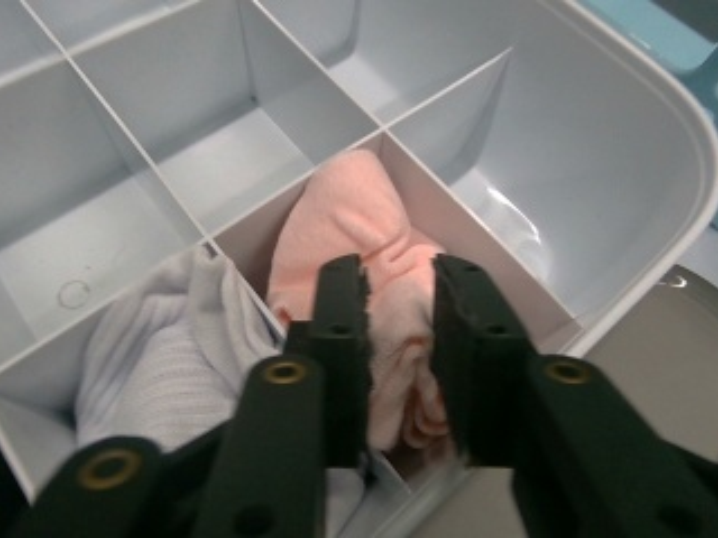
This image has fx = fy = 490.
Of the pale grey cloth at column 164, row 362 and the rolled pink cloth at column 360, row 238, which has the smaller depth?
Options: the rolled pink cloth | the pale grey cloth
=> the pale grey cloth
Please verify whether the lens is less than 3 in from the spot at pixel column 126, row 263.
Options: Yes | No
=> No
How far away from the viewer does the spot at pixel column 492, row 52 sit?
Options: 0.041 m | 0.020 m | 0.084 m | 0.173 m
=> 0.173 m
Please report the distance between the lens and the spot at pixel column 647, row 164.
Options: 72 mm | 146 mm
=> 146 mm
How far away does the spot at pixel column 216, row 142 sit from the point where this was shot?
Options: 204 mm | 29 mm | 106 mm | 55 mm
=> 204 mm
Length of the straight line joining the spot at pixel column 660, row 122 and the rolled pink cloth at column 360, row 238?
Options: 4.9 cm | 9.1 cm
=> 9.1 cm
